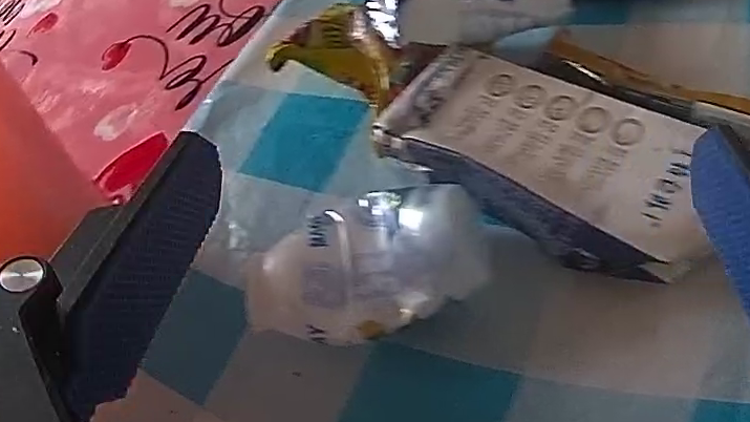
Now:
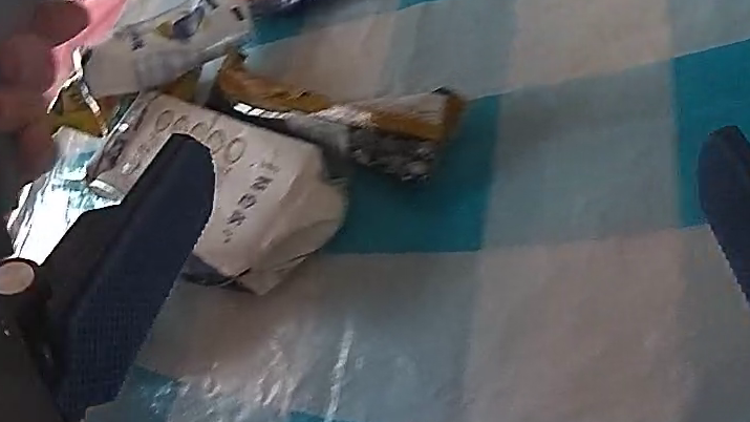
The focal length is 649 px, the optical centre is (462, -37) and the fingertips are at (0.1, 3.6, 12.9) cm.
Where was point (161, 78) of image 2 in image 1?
[484, 36]
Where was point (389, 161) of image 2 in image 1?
out of view
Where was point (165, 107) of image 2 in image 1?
[500, 70]
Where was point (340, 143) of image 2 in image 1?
out of view
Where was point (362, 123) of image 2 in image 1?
out of view
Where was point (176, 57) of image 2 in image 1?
[509, 19]
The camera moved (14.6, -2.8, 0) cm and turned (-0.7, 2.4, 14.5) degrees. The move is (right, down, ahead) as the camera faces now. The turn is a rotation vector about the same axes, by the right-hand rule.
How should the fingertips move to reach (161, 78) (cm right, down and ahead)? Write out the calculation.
Same point in image 1: (484, 36)
Lens distortion: too large to triangulate
Depth ≈ 27.7 cm
Right of the camera ≈ -14.1 cm
Down from the camera ≈ 5.4 cm
Offset = (right, down, depth) − fingertips = (-14.1, 5.4, 27.7) − (0.1, 3.6, 12.9) = (-14.2, 1.8, 14.8) cm
Between the fingers? no
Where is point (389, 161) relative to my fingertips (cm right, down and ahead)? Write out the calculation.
Same point in image 1: out of view, so can't triangulate
Depth ≈ 19.8 cm
Right of the camera ≈ -2.3 cm
Down from the camera ≈ 6.3 cm
Offset = (right, down, depth) − fingertips = (-2.3, 6.3, 19.8) − (0.1, 3.6, 12.9) = (-2.4, 2.7, 6.9) cm
Between the fingers? no
